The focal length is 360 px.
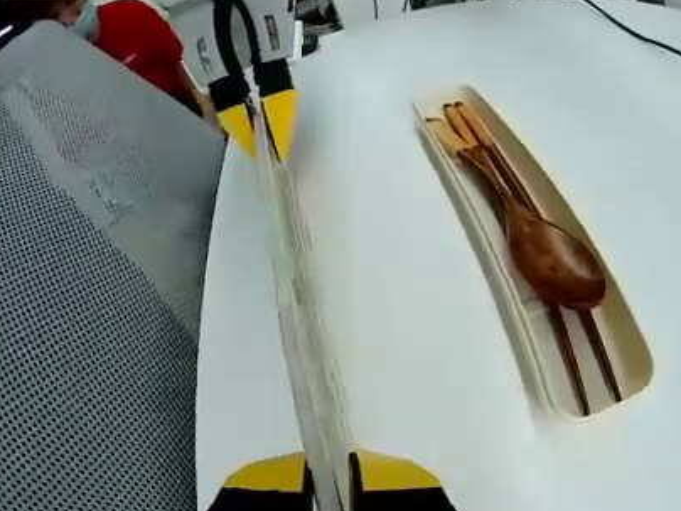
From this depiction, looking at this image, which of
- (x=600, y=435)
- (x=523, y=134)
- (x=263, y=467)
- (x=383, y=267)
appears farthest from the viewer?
(x=523, y=134)

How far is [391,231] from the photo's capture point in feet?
0.686

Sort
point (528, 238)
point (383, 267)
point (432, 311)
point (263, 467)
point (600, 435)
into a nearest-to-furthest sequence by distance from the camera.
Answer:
1. point (263, 467)
2. point (600, 435)
3. point (528, 238)
4. point (432, 311)
5. point (383, 267)

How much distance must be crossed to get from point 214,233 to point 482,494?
0.249 metres

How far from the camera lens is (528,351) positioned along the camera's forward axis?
0.431 feet

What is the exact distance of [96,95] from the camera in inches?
9.34

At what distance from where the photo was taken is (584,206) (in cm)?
17.6

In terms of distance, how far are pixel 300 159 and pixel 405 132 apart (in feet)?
0.288

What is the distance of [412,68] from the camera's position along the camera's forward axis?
33.4cm

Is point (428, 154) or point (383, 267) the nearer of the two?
point (383, 267)

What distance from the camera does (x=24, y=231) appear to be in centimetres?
15.1

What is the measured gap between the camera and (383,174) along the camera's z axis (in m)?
0.242

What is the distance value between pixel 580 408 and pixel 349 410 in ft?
0.349

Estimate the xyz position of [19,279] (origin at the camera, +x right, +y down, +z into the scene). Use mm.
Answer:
(-180, 7, 139)

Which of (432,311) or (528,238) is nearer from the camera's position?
(528,238)

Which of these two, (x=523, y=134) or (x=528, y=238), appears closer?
(x=528, y=238)

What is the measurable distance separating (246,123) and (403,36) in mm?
313

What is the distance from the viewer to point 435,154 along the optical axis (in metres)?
0.237

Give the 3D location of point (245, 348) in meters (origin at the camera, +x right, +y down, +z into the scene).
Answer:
(-0.054, 0.052, 0.193)

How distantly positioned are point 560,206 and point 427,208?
0.264 ft

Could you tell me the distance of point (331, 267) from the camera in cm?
20.8

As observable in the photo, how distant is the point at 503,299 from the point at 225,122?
0.197 meters

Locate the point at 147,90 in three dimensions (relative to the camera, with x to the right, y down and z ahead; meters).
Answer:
(-0.193, -0.176, 0.299)
